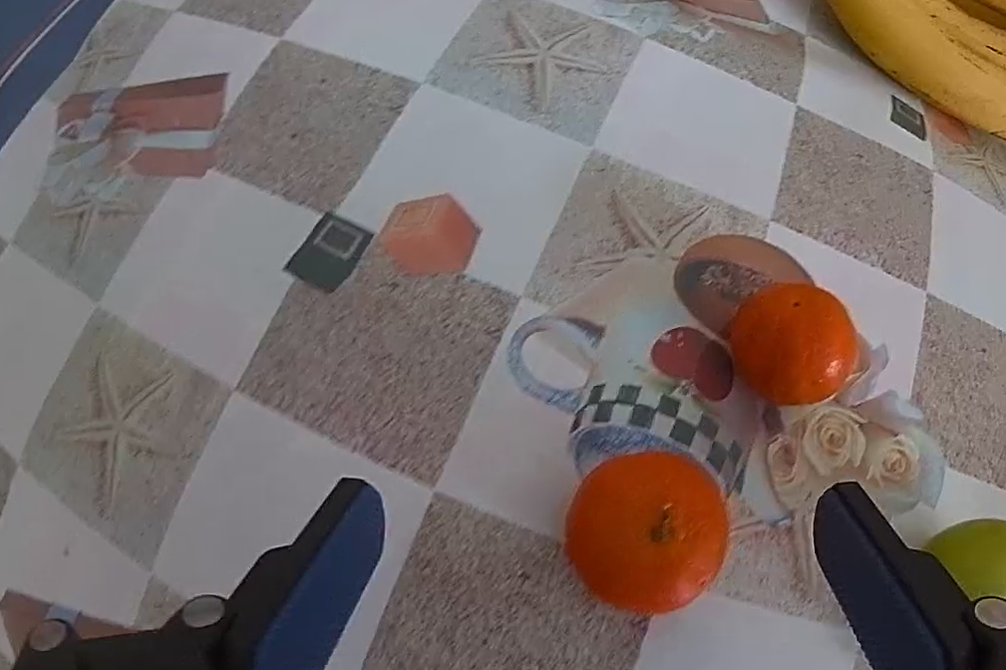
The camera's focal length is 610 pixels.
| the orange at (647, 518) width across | 3.8 cm |
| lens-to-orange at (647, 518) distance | 13.1 cm |
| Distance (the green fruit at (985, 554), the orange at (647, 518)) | 10.2 cm |
